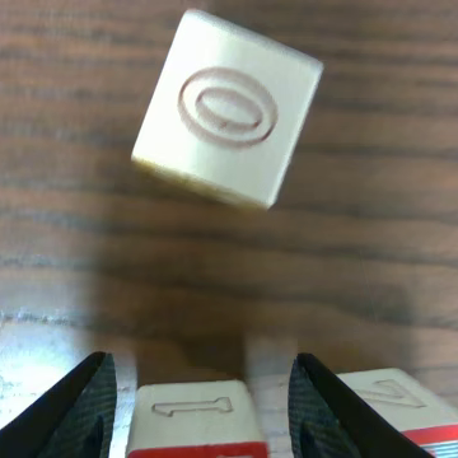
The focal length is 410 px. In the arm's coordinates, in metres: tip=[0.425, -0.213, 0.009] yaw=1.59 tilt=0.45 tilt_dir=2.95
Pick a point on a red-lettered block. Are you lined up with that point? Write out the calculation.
Red-lettered block: pixel (417, 412)
Where the gripper would land: (189, 352)
Gap right in the picture ≈ 0.050 m
Gap up in the picture ≈ -0.006 m
Picture right, in the arm's axes = (cos(yaw), sin(yaw)) = (cos(1.59), sin(1.59)) = (-0.019, 1.000)
Picture up, in the arm's axes = (-sin(yaw), cos(yaw)) = (-1.000, -0.019)
Move = gap right × picture right + gap up × picture up = 0.050 × (-0.019, 1.000) + (-0.006) × (-1.000, -0.019) = (0.005, 0.050) m
Goal = tip + move = (0.425, -0.213) + (0.005, 0.050) = (0.430, -0.163) m
Length of the move = √(0.005² + 0.050²) = 0.050 m
Lined up (within 0.02 m)? 0.050 ≥ 0.02, so no
